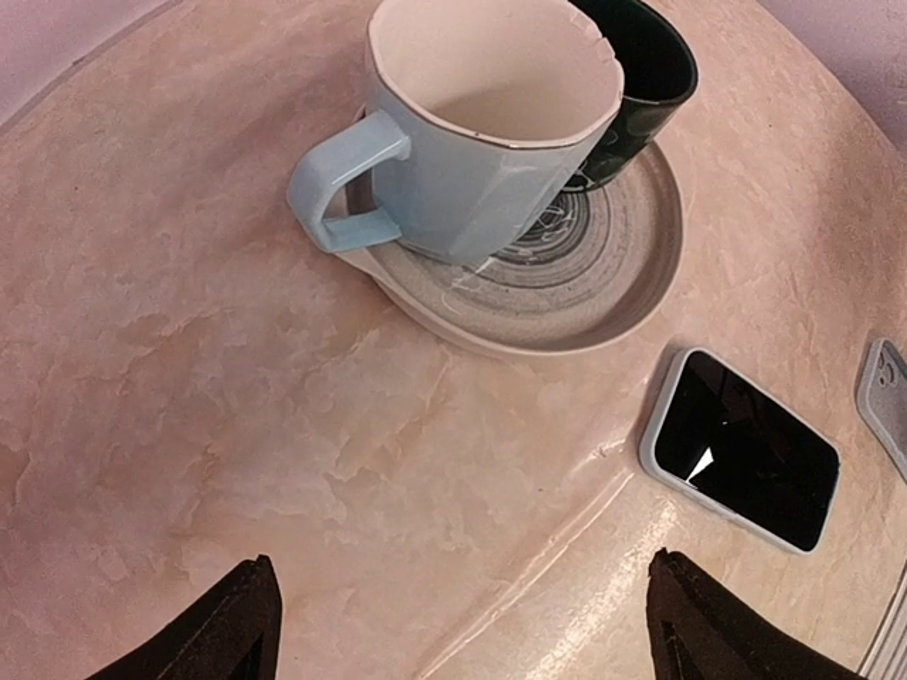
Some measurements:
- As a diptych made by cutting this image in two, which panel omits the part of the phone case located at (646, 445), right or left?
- left
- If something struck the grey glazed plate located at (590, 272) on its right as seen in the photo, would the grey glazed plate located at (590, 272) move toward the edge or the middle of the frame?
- the middle
